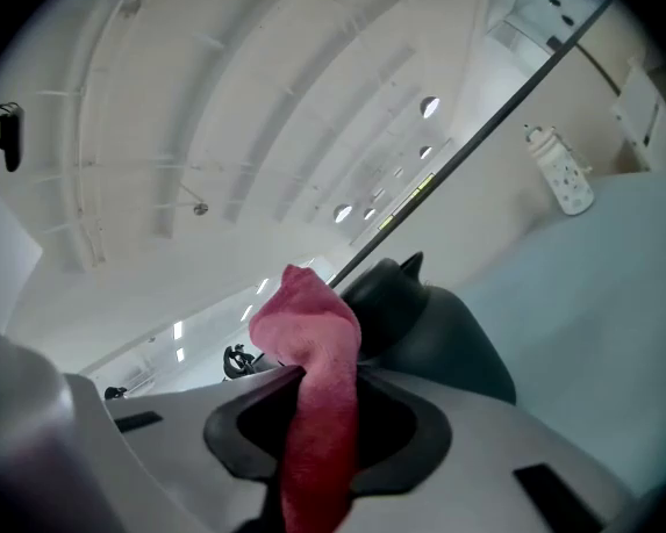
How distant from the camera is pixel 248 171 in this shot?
9.369 ft

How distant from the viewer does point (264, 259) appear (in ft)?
12.085

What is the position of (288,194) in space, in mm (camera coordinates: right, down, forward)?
(-1144, -1882, 4347)

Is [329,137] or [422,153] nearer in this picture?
[329,137]

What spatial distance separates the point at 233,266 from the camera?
9.942 ft

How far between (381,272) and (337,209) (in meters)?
4.005

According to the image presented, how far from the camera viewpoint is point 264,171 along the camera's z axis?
10.533ft

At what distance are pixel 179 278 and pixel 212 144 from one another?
2.070 m

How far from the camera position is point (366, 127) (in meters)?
3.883

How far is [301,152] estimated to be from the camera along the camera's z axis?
354.8 centimetres

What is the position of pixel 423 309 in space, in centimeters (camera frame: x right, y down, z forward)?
(6.6, 3.1, 11.8)

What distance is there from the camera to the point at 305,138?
3268 mm

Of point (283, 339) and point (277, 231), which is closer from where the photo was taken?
point (283, 339)

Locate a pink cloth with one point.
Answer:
[316,427]

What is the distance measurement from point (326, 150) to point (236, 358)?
4383 mm

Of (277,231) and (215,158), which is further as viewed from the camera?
(277,231)

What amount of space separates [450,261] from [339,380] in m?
0.452

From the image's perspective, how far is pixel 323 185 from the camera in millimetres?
4776
